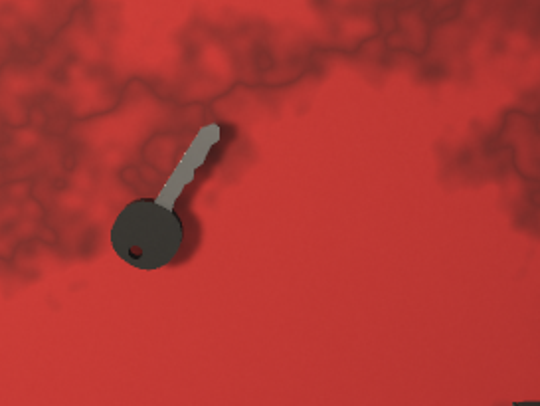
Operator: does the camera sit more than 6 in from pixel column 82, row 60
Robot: Yes.
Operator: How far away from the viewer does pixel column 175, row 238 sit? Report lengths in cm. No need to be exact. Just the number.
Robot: 24
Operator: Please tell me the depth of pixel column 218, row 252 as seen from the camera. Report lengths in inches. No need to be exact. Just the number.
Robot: 10
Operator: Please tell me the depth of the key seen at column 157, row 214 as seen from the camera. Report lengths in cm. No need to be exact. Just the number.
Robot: 24
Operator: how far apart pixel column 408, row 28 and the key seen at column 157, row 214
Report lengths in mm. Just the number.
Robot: 86
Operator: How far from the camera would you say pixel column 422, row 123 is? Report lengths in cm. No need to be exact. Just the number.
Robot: 23
